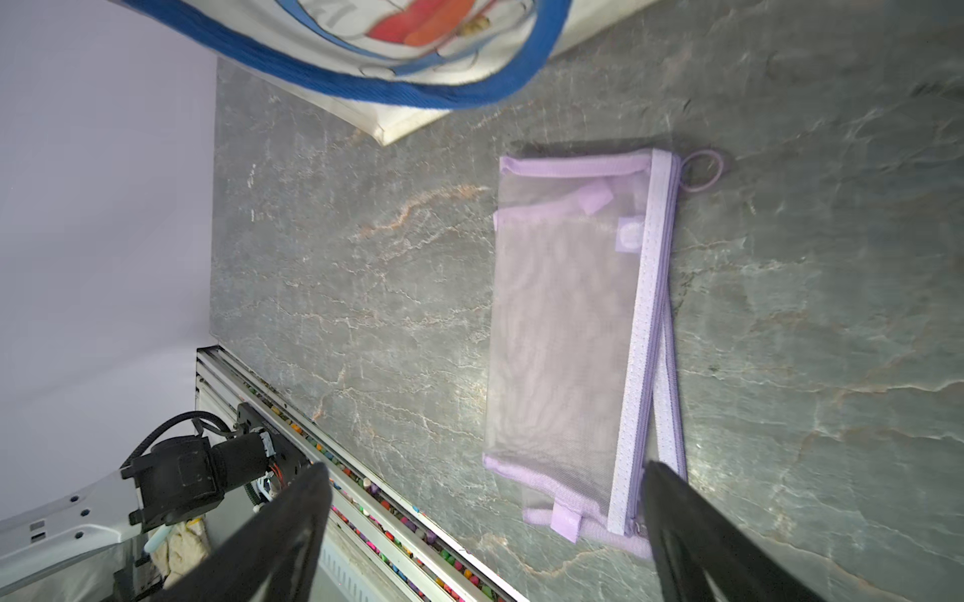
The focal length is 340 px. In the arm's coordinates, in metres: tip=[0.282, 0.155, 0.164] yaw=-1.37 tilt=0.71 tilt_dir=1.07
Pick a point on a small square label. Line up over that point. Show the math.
Small square label: pixel (629, 232)
Going straight down, the gripper lands at: (612, 370)
Gap right in the image ≈ 0.009 m
Gap up in the image ≈ 0.084 m
Image right, in the arm's axes = (cos(yaw), sin(yaw)) = (cos(-1.37), sin(-1.37)) = (0.199, -0.980)
Image up, in the arm's axes = (-sin(yaw), cos(yaw)) = (0.980, 0.199)
Move = gap right × image right + gap up × image up = 0.009 × (0.199, -0.980) + 0.084 × (0.980, 0.199) = (0.084, 0.008) m
New position = tip + move = (0.282, 0.155) + (0.084, 0.008) = (0.366, 0.163) m
Length of the move = √(0.084² + 0.008²) = 0.084 m
Lined up before moving (within 0.02 m)? 0.084 ≥ 0.02, so no
